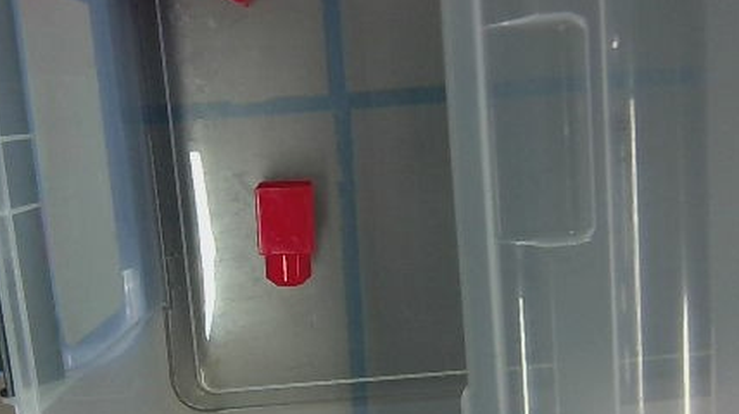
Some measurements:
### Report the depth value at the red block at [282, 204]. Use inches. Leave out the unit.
16.9

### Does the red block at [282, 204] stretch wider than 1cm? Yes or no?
Yes

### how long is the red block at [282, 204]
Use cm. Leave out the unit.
5.8

